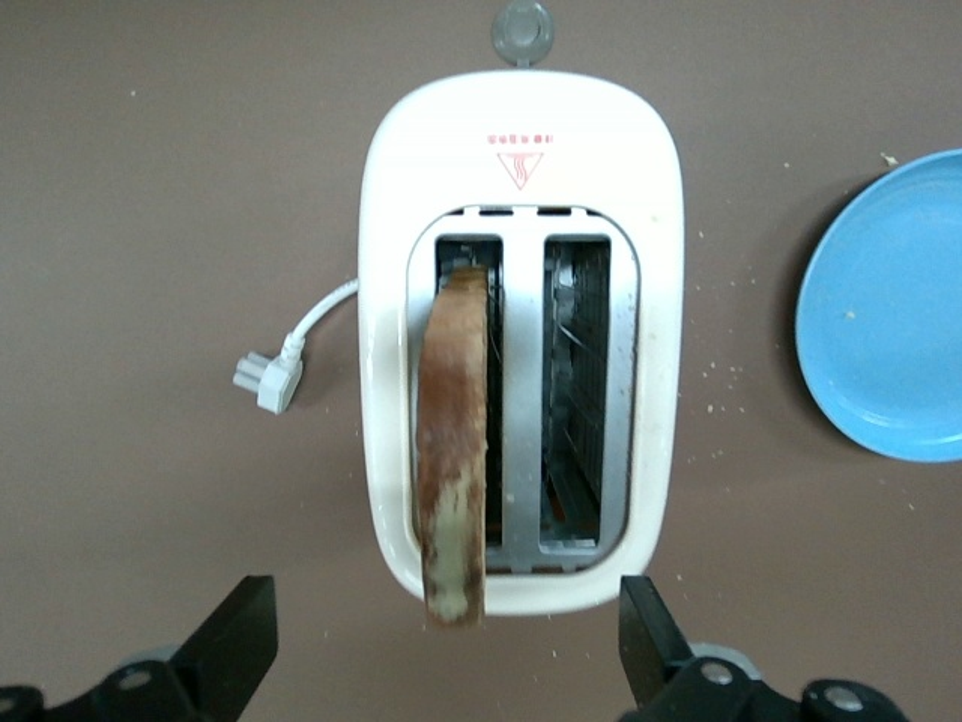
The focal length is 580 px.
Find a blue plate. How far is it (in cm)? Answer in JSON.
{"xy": [880, 301], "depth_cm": 37.7}
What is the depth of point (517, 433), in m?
0.24
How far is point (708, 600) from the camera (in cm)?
42.5
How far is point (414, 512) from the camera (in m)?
0.24
